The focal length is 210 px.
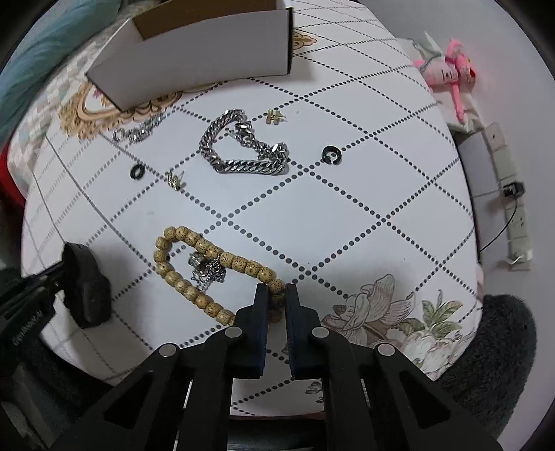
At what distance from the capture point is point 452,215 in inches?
5.17

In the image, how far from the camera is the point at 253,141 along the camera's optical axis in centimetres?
14.2

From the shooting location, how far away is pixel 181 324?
0.129 m

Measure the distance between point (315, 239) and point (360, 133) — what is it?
0.091 meters

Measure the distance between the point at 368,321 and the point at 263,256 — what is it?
8.3cm

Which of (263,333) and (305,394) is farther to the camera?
(305,394)

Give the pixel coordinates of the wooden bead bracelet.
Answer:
(202, 246)

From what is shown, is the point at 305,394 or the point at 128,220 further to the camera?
the point at 128,220

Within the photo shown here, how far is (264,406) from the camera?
0.119m

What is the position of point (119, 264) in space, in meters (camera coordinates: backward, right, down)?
(-0.135, -0.124, 0.023)

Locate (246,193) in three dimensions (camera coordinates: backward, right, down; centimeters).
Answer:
(-13.8, -1.9, -2.8)

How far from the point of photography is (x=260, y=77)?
152mm

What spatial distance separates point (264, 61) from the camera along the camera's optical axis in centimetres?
13.4

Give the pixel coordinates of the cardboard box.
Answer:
(208, 52)

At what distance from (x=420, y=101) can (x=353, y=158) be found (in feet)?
0.393

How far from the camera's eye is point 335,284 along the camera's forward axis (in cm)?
13.0

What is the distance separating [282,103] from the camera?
0.147 m

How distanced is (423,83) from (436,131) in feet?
0.238

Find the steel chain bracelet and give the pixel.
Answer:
(239, 146)
